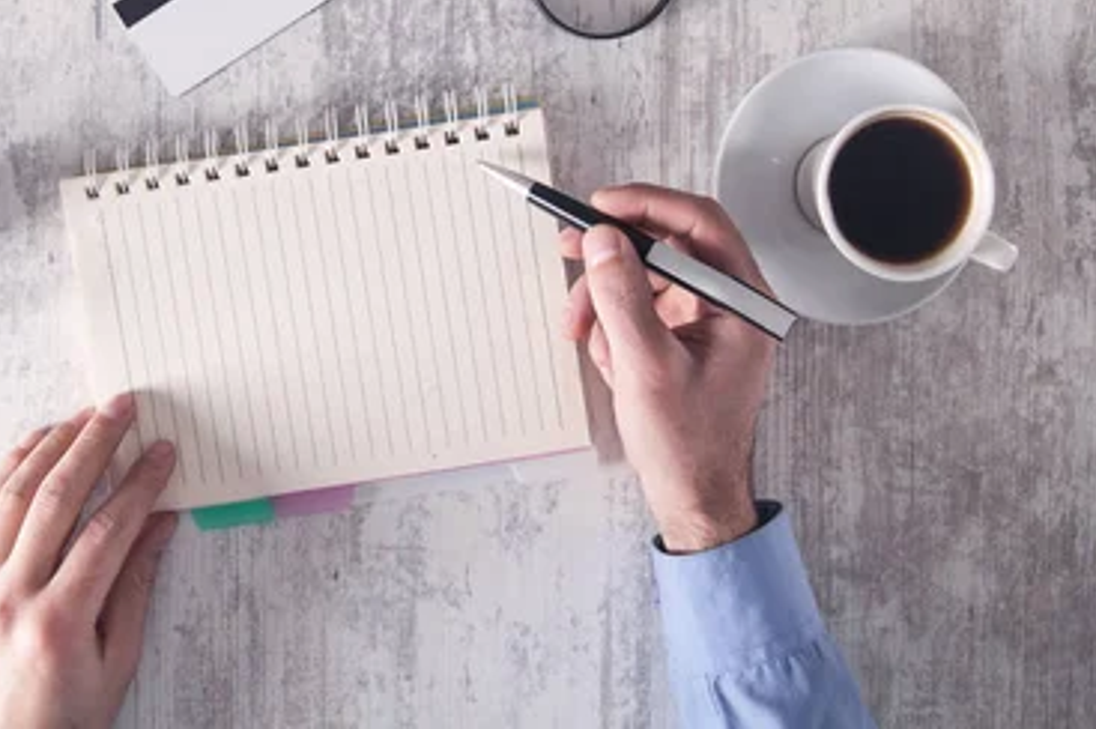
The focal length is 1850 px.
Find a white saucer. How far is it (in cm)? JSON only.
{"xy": [777, 159], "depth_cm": 78.9}
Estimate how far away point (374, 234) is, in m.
0.807
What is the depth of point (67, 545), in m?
0.798
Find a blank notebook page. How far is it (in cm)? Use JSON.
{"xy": [332, 315], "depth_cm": 80.7}
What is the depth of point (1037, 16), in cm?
81.8
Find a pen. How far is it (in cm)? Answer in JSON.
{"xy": [658, 255], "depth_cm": 72.7}
